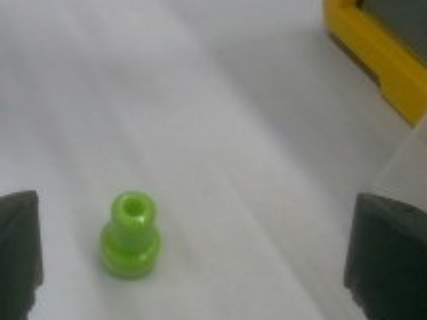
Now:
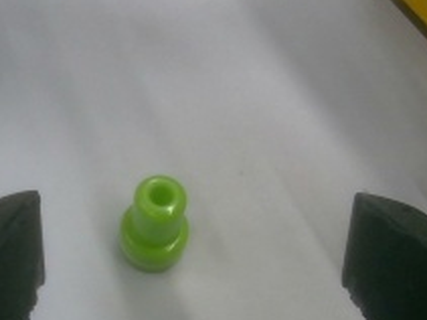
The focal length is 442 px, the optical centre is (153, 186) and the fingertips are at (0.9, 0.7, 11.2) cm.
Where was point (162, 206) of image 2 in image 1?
[134, 217]
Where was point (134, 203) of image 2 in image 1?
[111, 218]
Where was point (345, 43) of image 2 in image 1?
[293, 78]
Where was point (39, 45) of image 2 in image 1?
[23, 86]
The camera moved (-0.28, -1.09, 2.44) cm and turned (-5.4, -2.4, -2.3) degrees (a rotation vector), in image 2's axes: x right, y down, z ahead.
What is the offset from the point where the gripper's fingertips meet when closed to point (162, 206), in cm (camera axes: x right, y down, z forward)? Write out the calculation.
In image 1: (134, 217)
Lens distortion: small
Corrected for the turn = (134, 217) rotated by (5.4, 2.4, 2.3) degrees = (152, 175)
Parallax in y = 175 − 206 = -31 px
Pixels from centre = 175 − 186 = -11 px
Depth = (focal length × move down − pixels from centre × move ahead) ÷ parallax = (442 × (-1.09) − (-11) × 2.44) ÷ (-31) = (-481.78 − (-26.84)) ÷ (-31) = -454.94 ÷ (-31) = 14.7 cm
Right of the camera = (x − centre x) × depth ÷ focal length = (162 − 153) × 14.7 ÷ 442 = 0.3 cm
Down from the camera = (y − centre y) × depth ÷ focal length = (206 − 186) × 14.7 ÷ 442 = 0.7 cm
Offset = (right, down, depth) − fingertips = (0.3, 0.7, 14.7) − (0.9, 0.7, 11.2) = (-0.6, 0.0, 3.5) cm
Between the fingers? no
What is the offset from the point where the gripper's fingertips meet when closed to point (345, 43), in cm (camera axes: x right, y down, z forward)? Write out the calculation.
In image 1: (293, 78)
Lens distortion: small
Corrected for the turn = (293, 78) rotated by (5.4, 2.4, 2.3) degrees = (323, 37)
Parallax in x = 323 − 345 = -22 px
Pixels from centre = 323 − 153 = 170 px
Depth = (focal length × move right − pixels from centre × move ahead) ÷ parallax = (442 × (-0.28) − 170 × 2.44) ÷ (-22) = (-123.76 − 414.8) ÷ (-22) = -538.56 ÷ (-22) = 24.5 cm
Right of the camera = (x − centre x) × depth ÷ focal length = (345 − 153) × 24.5 ÷ 442 = 10.6 cm
Down from the camera = (y − centre y) × depth ÷ focal length = (43 − 186) × 24.5 ÷ 442 = -7.9 cm
Offset = (right, down, depth) − fingertips = (10.6, -7.9, 24.5) − (0.9, 0.7, 11.2) = (9.7, -8.6, 13.3) cm
Between the fingers? no
